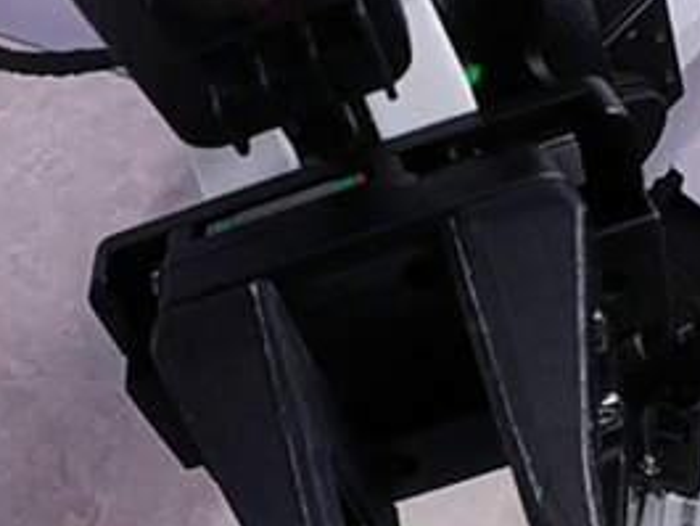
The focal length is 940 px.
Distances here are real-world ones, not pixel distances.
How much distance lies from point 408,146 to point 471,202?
2.3 centimetres

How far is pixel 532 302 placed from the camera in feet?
0.423

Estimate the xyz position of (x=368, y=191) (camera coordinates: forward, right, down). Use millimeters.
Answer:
(152, 3, -12)

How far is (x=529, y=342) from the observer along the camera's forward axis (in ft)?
0.414

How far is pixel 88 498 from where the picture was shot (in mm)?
455

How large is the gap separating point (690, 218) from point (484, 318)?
1.213ft

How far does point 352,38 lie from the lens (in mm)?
117

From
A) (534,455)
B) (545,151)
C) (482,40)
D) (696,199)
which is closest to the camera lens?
(534,455)

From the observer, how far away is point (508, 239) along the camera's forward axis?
0.442 ft

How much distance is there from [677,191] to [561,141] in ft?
1.122

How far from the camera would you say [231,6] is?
107mm

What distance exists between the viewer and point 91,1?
101 mm

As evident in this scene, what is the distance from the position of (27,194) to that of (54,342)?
0.144 meters

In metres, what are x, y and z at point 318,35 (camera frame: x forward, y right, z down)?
(0.115, -0.004, -0.028)

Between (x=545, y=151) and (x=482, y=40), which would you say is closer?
(x=545, y=151)

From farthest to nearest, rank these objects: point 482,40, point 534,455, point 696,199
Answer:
point 696,199
point 482,40
point 534,455

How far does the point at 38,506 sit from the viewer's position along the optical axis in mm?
446

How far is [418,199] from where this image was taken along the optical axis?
0.479 ft

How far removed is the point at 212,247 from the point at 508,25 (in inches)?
4.07

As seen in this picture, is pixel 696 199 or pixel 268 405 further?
pixel 696 199

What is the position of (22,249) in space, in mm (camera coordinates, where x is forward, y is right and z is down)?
(587, -214, -8)

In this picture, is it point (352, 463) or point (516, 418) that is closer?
point (516, 418)

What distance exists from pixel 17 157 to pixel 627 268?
0.586m
